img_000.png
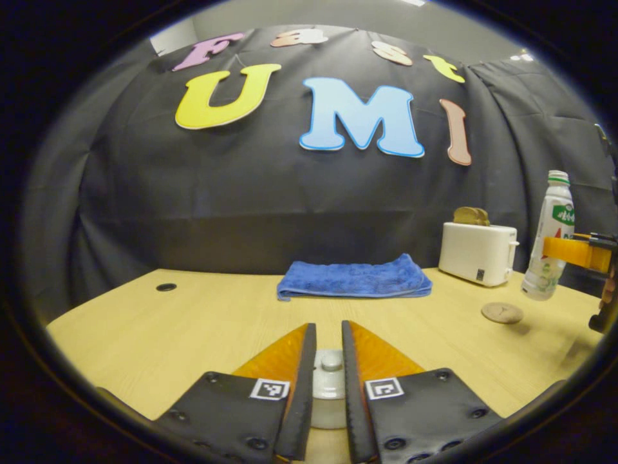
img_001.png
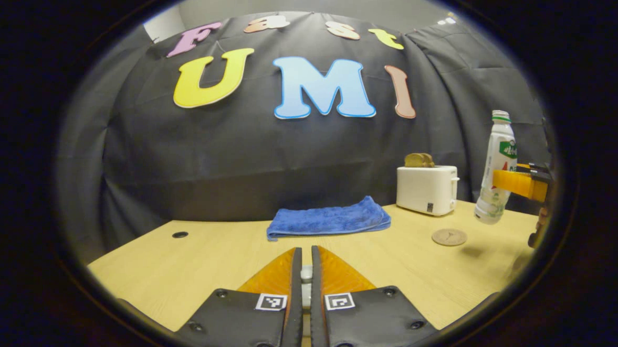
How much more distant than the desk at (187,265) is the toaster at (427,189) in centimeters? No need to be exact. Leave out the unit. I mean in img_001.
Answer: 20
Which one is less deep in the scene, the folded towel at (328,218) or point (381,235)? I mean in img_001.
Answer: point (381,235)
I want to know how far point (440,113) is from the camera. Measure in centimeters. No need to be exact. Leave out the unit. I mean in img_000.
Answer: 52
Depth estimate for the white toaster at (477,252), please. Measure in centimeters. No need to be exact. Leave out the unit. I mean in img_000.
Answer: 39
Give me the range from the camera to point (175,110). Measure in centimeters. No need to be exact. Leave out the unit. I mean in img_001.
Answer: 44
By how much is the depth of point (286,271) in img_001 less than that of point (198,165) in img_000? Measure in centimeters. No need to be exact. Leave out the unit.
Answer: 40
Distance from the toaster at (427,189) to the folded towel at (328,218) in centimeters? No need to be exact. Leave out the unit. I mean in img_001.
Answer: 33
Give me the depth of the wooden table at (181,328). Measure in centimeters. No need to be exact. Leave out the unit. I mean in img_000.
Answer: 26
